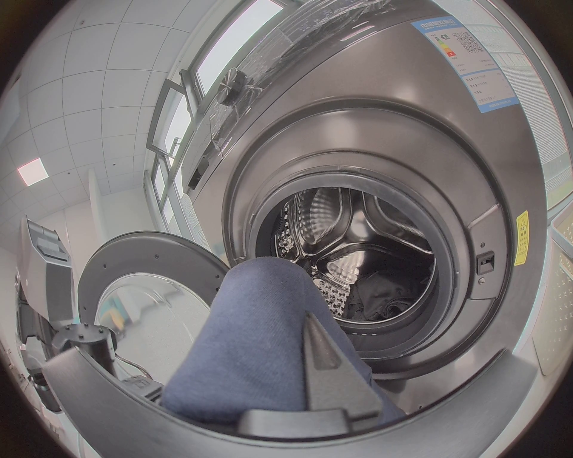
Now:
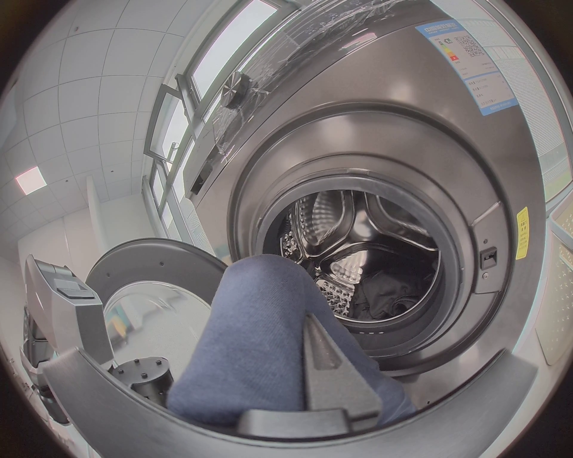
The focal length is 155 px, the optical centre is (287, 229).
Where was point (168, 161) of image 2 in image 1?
[170, 156]
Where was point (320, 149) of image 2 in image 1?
[315, 145]
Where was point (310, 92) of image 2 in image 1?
[303, 89]
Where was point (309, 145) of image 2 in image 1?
[302, 142]
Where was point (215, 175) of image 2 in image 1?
[211, 170]
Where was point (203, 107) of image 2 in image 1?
[206, 103]
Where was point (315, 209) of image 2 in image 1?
[313, 208]
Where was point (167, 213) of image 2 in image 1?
[168, 208]
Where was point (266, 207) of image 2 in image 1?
[259, 203]
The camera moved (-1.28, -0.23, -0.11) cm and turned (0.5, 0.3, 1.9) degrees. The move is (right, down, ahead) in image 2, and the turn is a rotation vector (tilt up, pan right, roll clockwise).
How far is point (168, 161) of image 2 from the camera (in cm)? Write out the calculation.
In image 1: (170, 156)
Lens distortion: too large to triangulate
Estimated depth ≈ 177.9 cm
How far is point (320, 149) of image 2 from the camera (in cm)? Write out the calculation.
In image 1: (315, 145)
Lens distortion: too large to triangulate
Estimated depth ≈ 16.2 cm
